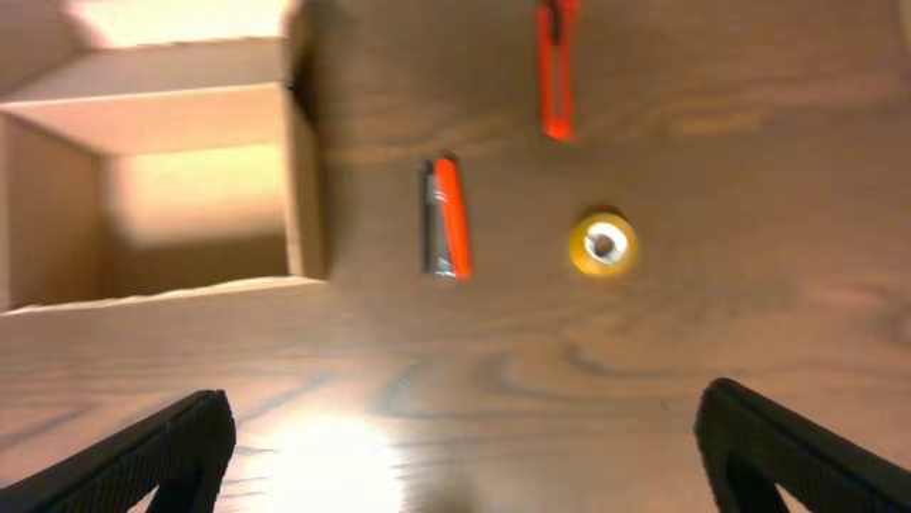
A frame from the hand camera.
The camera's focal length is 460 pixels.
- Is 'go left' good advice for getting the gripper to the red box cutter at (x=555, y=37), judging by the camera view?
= no
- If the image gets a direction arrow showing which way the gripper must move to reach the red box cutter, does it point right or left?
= right
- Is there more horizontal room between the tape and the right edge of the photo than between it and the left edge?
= no
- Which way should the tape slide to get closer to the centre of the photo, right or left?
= left
